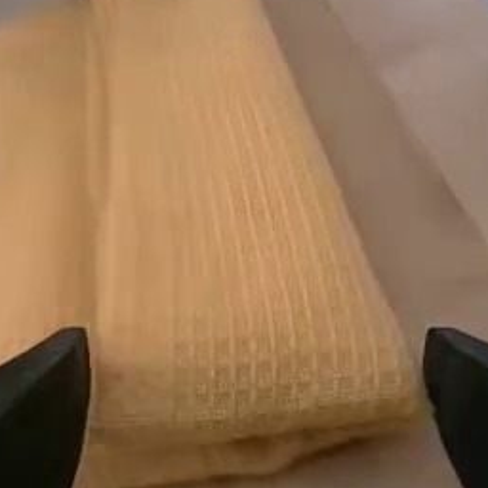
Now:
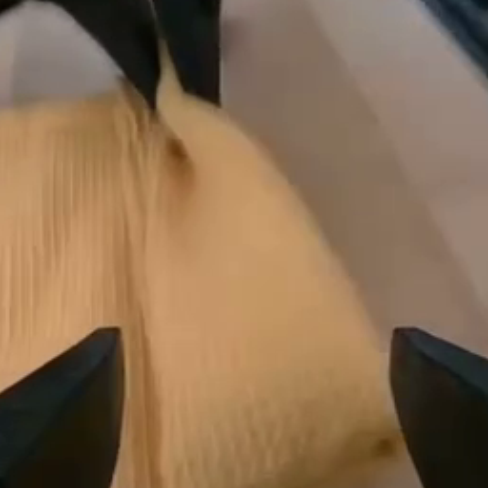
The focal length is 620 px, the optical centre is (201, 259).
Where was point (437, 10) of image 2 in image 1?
out of view
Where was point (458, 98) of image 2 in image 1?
out of view
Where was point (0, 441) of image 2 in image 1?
on the gripper
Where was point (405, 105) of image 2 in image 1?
out of view
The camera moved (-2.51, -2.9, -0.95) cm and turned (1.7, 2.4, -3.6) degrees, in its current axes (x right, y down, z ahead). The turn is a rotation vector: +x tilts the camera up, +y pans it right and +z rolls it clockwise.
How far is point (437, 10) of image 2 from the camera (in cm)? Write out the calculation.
Match in image 1: out of view, so can't triangulate
Estimated depth ≈ 27.4 cm
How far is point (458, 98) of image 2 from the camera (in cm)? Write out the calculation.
Match in image 1: out of view, so can't triangulate
Estimated depth ≈ 23.4 cm
